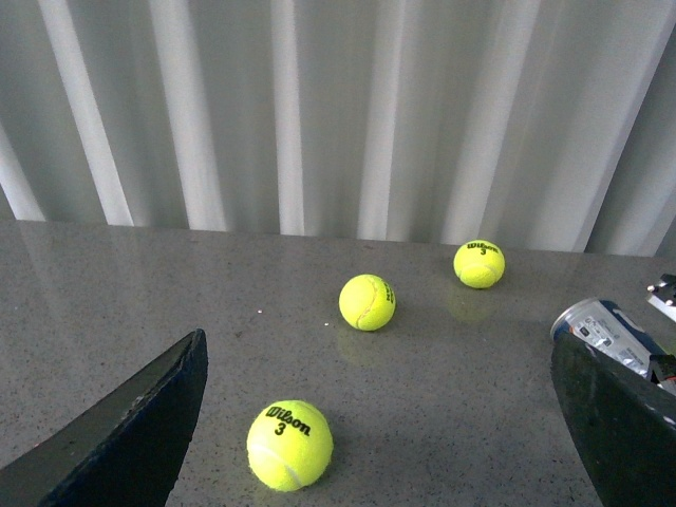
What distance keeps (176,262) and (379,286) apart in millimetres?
319

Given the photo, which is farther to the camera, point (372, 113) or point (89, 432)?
point (372, 113)

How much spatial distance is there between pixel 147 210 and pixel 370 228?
38.3 cm

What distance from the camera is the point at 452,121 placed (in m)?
0.621

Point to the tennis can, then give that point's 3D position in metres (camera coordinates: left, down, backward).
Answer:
[600, 326], at (-0.220, 0.056, -0.350)

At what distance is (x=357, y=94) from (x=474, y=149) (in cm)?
19.2

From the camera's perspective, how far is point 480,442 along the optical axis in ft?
1.271

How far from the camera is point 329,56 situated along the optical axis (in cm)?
57.1

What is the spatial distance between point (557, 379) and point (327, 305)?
1.513 ft

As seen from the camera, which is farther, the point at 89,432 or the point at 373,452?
the point at 373,452

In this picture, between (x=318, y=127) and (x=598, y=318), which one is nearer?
(x=598, y=318)

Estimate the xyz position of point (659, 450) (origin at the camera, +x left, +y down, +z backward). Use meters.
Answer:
(-0.054, 0.032, -0.071)

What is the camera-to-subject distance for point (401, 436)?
0.389 metres

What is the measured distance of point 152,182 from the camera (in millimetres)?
705

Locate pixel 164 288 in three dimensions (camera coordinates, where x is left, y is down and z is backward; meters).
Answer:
(0.233, 0.039, -0.566)

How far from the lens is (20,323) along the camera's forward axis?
493 mm

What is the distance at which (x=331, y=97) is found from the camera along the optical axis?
60.5cm

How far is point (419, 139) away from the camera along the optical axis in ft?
2.057
